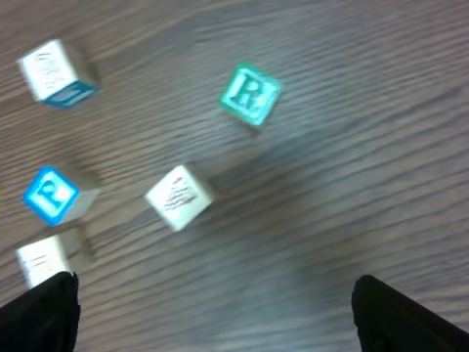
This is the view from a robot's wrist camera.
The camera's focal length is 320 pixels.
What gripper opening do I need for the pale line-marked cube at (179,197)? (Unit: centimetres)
approx. 3.4 cm
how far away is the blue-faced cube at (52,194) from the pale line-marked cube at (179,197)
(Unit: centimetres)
approx. 8.4 cm
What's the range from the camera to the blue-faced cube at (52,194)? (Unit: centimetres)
approx. 20.4 cm
